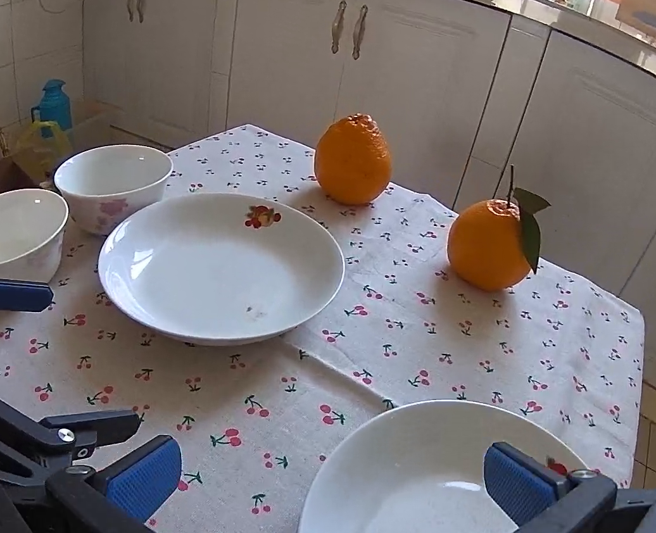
Of pixel (27, 254) and the single plate at pixel (224, 273), which is a longer way from the camera? Answer in a sentence. Comparing pixel (27, 254) with the single plate at pixel (224, 273), the object at greater depth is the single plate at pixel (224, 273).
How far is pixel (504, 83) from where the picture was taken? Answer in a sentence. By my estimate, pixel (504, 83) is 928 mm from the camera.
pixel (628, 214) vs pixel (19, 126), which is further away
Answer in a sentence. Of pixel (628, 214) and pixel (19, 126), the more remote from the camera is pixel (19, 126).
640 mm: is pixel (470, 300) farther than that from the camera? no
